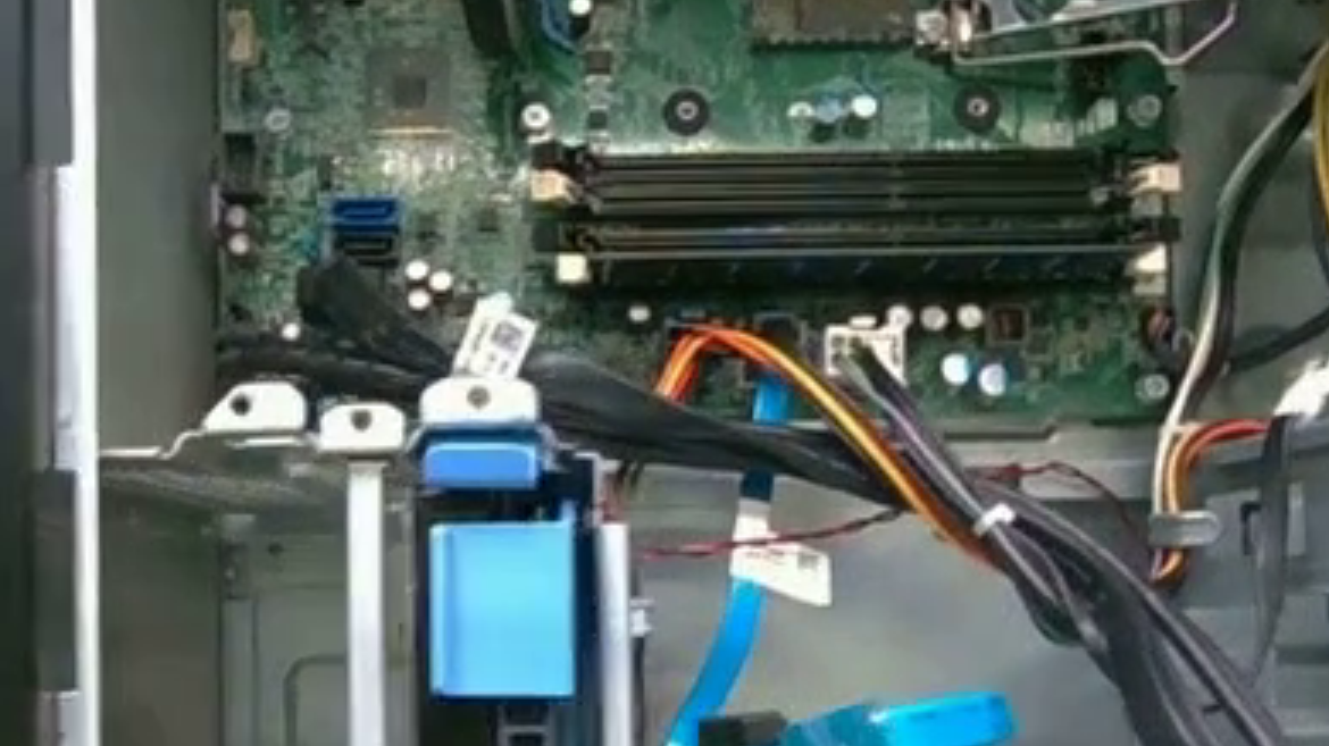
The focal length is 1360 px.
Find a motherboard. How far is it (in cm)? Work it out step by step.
Pixel: (594, 22)
Edges: (223, 76), (1167, 76)
Apparent size = 1167 - 223 = 944 px
Real size ≈ 24.2 cm
Depth = focal length · real size / apparent size = 1360 · 24.2 / 944 = 34.9 cm
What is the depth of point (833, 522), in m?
0.311
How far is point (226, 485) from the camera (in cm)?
26.4
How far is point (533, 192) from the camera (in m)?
0.327
